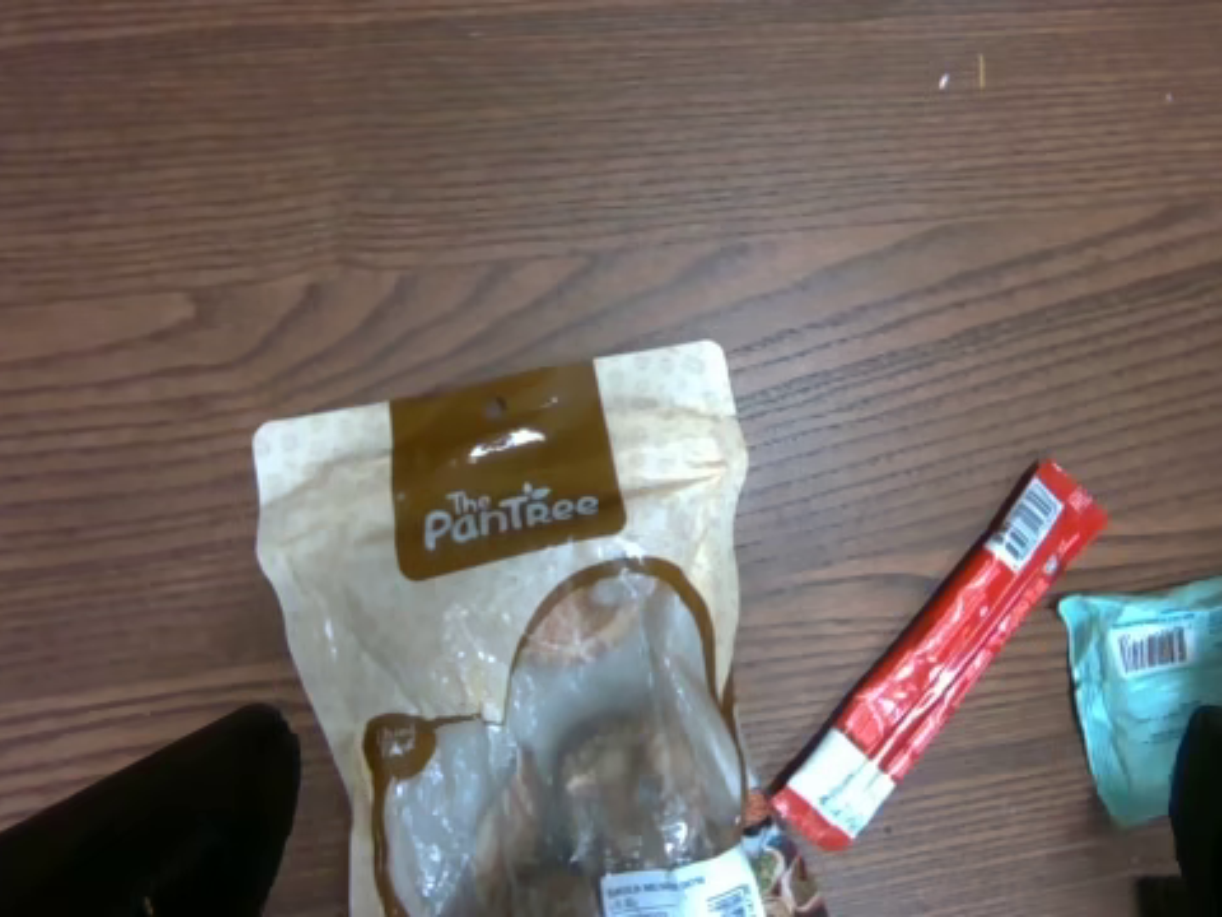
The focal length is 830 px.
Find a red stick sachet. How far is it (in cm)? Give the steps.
Position in the image: (899, 709)
Edge pixels: (800, 831), (1077, 485)
Apparent size = √((1077 − 800)² + (831 − 485)²) = 443 px
True size ≈ 15.7 cm
Distance from the camera = focal length × true size / apparent size = 830 × 15.7 / 443 = 29.4 cm
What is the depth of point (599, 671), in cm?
26.0
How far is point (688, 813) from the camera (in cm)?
25.7
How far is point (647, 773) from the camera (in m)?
0.26
